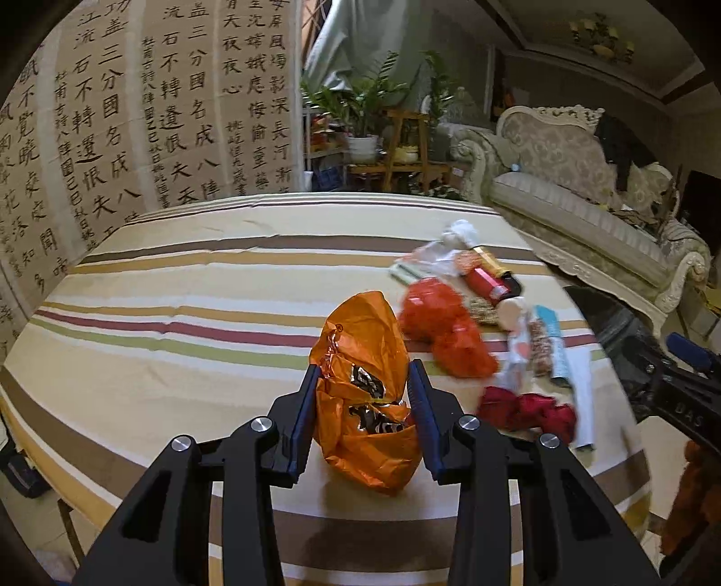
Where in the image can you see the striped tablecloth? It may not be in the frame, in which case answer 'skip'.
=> x=180, y=316
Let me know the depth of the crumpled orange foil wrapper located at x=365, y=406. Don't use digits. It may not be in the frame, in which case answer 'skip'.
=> one hundred four millimetres
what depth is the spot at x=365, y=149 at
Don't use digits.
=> one thousand one hundred fifty-eight millimetres
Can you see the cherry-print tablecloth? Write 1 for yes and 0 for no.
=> 0
